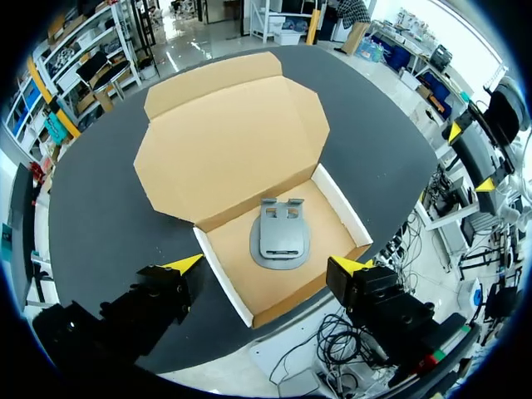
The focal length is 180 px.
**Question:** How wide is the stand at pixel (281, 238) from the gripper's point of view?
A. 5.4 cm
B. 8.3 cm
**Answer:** B.

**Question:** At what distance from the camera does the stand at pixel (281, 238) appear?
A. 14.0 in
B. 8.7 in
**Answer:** B.

